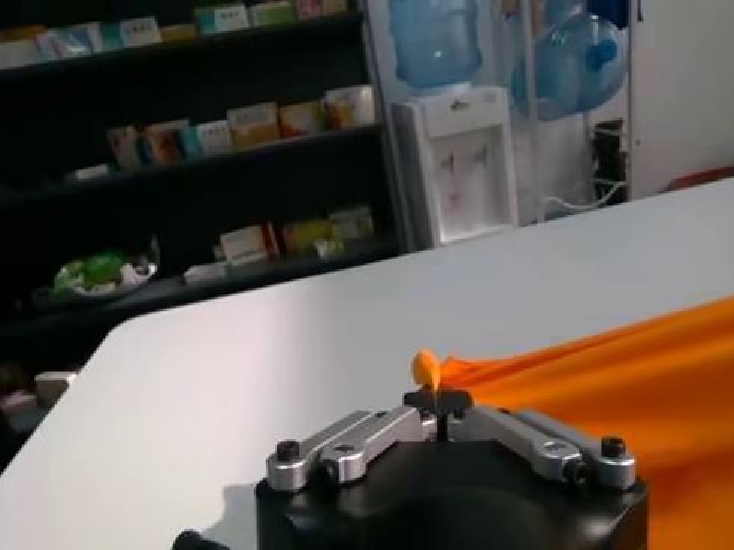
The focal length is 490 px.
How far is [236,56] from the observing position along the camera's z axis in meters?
1.622

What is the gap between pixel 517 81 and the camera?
1552 millimetres

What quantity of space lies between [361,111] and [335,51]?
30.3 cm

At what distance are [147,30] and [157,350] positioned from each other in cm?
128.1

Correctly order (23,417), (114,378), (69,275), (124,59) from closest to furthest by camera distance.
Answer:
(114,378), (124,59), (69,275), (23,417)

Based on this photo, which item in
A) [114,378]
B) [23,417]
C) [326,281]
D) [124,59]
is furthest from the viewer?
[23,417]

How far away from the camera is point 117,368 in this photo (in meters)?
0.466

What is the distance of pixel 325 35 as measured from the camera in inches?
63.71

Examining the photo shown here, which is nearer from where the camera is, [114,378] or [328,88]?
[114,378]

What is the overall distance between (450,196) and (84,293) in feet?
3.839

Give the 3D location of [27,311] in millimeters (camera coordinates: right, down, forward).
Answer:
(-1079, 118, 1658)

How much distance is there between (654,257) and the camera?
438 millimetres

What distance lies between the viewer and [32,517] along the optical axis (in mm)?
311

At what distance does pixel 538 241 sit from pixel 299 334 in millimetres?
276

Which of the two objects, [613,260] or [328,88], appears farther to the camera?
[328,88]

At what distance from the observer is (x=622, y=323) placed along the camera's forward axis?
35.5 cm

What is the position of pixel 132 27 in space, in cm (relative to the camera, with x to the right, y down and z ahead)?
(-65.0, -68.8, 142.7)

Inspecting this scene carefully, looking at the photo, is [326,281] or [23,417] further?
[23,417]

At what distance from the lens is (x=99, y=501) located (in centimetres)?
31.1

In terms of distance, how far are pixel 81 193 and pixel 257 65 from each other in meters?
0.728

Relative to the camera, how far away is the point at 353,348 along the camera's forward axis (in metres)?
0.409

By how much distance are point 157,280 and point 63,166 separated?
1.555ft

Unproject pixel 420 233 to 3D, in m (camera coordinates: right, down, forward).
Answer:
(0.183, -0.137, 1.640)
